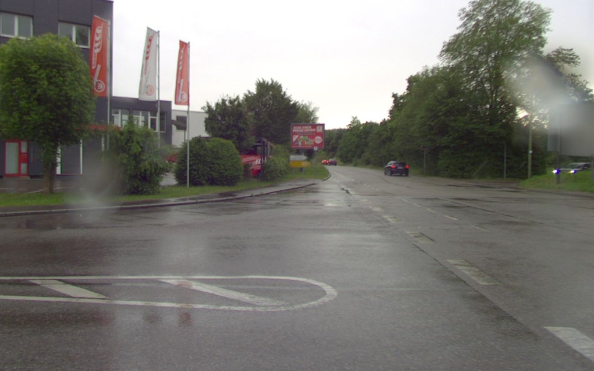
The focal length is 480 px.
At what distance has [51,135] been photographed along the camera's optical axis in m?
17.5

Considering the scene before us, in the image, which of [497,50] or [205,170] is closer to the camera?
[205,170]

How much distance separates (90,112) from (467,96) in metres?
33.8

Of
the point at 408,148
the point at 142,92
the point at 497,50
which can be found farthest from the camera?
the point at 408,148

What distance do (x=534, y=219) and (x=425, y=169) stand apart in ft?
137

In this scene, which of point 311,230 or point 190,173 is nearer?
point 311,230

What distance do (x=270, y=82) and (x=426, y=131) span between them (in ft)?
65.6

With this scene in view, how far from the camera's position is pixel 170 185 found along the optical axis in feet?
83.8

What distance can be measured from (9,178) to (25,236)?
2233cm

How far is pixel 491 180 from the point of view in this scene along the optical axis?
141ft

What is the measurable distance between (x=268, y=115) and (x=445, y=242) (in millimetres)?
48032

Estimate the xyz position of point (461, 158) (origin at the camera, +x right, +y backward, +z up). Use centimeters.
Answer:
(1440, -4486, 239)

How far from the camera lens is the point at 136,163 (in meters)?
18.8

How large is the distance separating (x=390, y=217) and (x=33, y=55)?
13.3m

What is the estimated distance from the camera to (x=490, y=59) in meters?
42.7

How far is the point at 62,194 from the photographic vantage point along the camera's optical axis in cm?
1826

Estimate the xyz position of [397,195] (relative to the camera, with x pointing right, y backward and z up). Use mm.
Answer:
(4515, -22945, -399)

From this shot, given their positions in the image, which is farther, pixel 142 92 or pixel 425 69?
pixel 425 69

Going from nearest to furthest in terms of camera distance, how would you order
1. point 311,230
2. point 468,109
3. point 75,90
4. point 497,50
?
point 311,230 < point 75,90 < point 497,50 < point 468,109

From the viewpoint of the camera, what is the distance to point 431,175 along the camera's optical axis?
51517 mm

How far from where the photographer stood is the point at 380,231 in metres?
10.5

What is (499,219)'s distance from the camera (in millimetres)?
12971

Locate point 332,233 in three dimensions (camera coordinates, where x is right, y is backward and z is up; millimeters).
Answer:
(689, -9875, -933)
